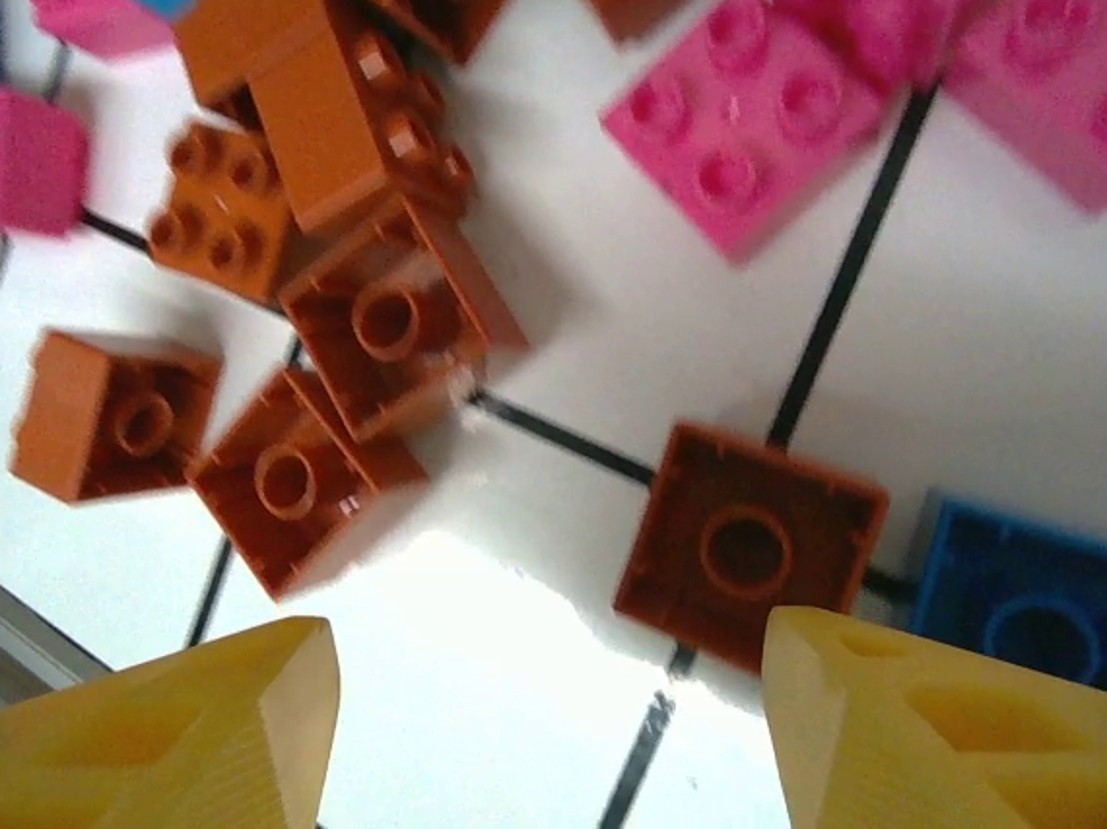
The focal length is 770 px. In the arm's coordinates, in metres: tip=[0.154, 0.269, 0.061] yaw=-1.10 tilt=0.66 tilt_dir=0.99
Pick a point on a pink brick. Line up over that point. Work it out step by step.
Pink brick: at (748, 111)
Going straight down, the gripper lands at: (606, 610)
Error right in the image: about 0.024 m
Error up in the image: about 0.076 m
Image right, in the arm's axes = (cos(yaw), sin(yaw)) = (cos(-1.10), sin(-1.10)) = (0.454, -0.891)
Image up, in the arm's axes = (-sin(yaw), cos(yaw)) = (0.891, 0.454)
Move = error right * image right + error up * image up = 0.024 * (0.454, -0.891) + 0.076 * (0.891, 0.454) = (0.079, 0.013) m
Target = tip + move = (0.154, 0.269) + (0.079, 0.013) = (0.233, 0.282) m
Distance to move = sqrt(0.079^2 + 0.013^2) = 0.080 m
Lined up to begin with (within 0.02 m)? 0.080 >= 0.02, so no
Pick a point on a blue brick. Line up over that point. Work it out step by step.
Blue brick: at (1020, 591)
Going straight down, the gripper lands at: (606, 610)
Error right in the image: about 0.057 m
Error up in the image: about 0.004 m
Image right, in the arm's axes = (cos(yaw), sin(yaw)) = (cos(-1.10), sin(-1.10)) = (0.454, -0.891)
Image up, in the arm's axes = (-sin(yaw), cos(yaw)) = (0.891, 0.454)
Move = error right * image right + error up * image up = 0.057 * (0.454, -0.891) + 0.004 * (0.891, 0.454) = (0.029, -0.049) m
Target = tip + move = (0.154, 0.269) + (0.029, -0.049) = (0.183, 0.220) m
Distance to move = sqrt(0.029^2 + (-0.049)^2) = 0.057 m
Lined up to begin with (within 0.02 m)? 0.057 >= 0.02, so no
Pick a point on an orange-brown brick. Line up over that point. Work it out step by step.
Orange-brown brick: at (117, 406)
Going straight down, the gripper lands at: (606, 610)
Error right in the image: about -0.102 m
Error up in the image: about 0.035 m
Image right, in the arm's axes = (cos(yaw), sin(yaw)) = (cos(-1.10), sin(-1.10)) = (0.454, -0.891)
Image up, in the arm's axes = (-sin(yaw), cos(yaw)) = (0.891, 0.454)
Move = error right * image right + error up * image up = -0.102 * (0.454, -0.891) + 0.035 * (0.891, 0.454) = (-0.015, 0.107) m
Target = tip + move = (0.154, 0.269) + (-0.015, 0.107) = (0.139, 0.376) m
Distance to move = sqrt((-0.015)^2 + 0.107^2) = 0.108 m
Lined up to begin with (within 0.02 m)? 0.108 >= 0.02, so no
